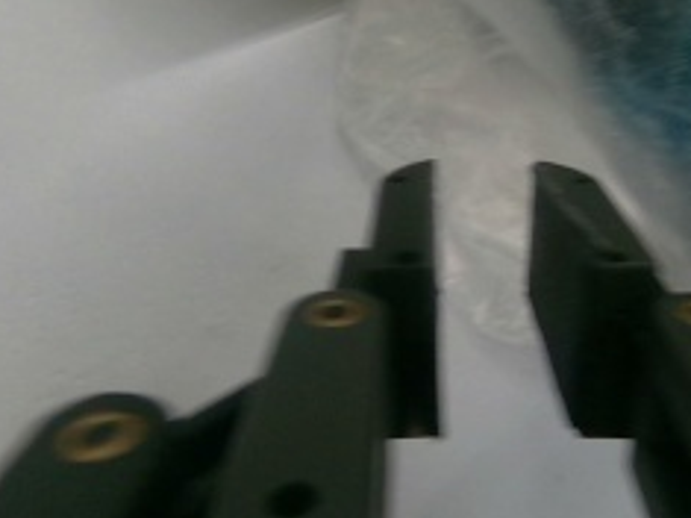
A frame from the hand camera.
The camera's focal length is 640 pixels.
Distance, the point at (x=401, y=128) to the point at (x=342, y=98)?
Options: 1.1 inches | 0.6 inches

1.1 inches

Distance, the point at (x=645, y=310) to the point at (x=518, y=281)?
Options: 4.9 inches | 2.4 inches

4.9 inches

Distance, the point at (x=651, y=463) to the point at (x=174, y=263)?
Options: 10.9 inches | 6.2 inches

6.2 inches

how far away is the point at (x=401, y=128) from the camera in this shot
Options: 15.5 inches | 9.5 inches

9.5 inches

Can you tell me which is farther away, the point at (x=342, y=98) or the point at (x=645, y=310)?
Options: the point at (x=645, y=310) | the point at (x=342, y=98)

the point at (x=342, y=98)

The point at (x=518, y=281) and the point at (x=651, y=463): which is further from the camera?
Options: the point at (x=651, y=463) | the point at (x=518, y=281)

the point at (x=518, y=281)

